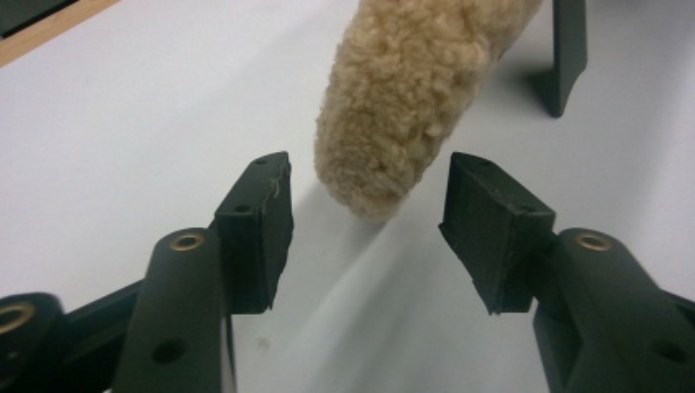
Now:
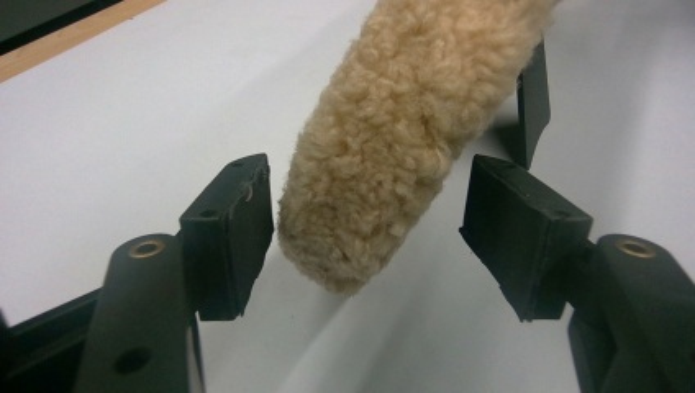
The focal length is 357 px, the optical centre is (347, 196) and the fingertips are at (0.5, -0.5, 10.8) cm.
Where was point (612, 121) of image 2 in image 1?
[655, 67]
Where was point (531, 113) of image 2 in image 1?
[567, 58]
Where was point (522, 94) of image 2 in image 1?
[558, 37]
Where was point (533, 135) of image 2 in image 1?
[567, 81]
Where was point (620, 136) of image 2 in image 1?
[663, 81]
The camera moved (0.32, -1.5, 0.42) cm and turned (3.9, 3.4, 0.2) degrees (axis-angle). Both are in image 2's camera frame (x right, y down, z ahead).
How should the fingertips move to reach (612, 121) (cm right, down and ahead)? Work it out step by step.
Same point in image 1: (655, 67)
Lens distortion: small
Without the rotation = (655, 67) rotated by (-3.9, -3.4, -0.2) degrees = (614, 98)
Disparity in y = 98 − 121 = -23 px
Pixels from centre = 98 − 196 = -98 px
Depth = (focal length × move down − pixels from centre × move ahead) / disparity = (357 × (-1.5) − (-98) × 0.42) / (-23) = (-535.5 − (-41.16)) / (-23) = -494.34 / (-23) = 21.5 cm
Right of the camera ≈ 16.1 cm
Down from the camera ≈ -4.6 cm
From the fingertips = (right, down, depth) − fingertips = (16.1, -4.6, 21.5) − (0.5, -0.5, 10.8) = (15.6, -4.1, 10.7) cm
Would the fingertips close on that exact spot? no
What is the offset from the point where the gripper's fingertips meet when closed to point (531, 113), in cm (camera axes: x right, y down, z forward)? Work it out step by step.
Same point in image 1: (567, 58)
Lens distortion: small
Without the rotation = (567, 58) rotated by (-3.9, -3.4, -0.2) degrees = (534, 89)
Disparity in y = 89 − 113 = -24 px
Pixels from centre = 89 − 196 = -107 px
Depth = (focal length × move down − pixels from centre × move ahead) / disparity = (357 × (-1.5) − (-107) × 0.42) / (-24) = (-535.5 − (-44.94)) / (-24) = -490.56 / (-24) = 20.4 cm
Right of the camera = (x − centre x) × depth / focal length = (531 − 347) × 20.4 / 357 = 10.5 cm
Down from the camera = (y − centre y) × depth / focal length = (113 − 196) × 20.4 / 357 = -4.7 cm
From the fingertips = (right, down, depth) − fingertips = (10.5, -4.7, 20.4) − (0.5, -0.5, 10.8) = (10.0, -4.2, 9.6) cm
Would the fingertips close on that exact spot? no
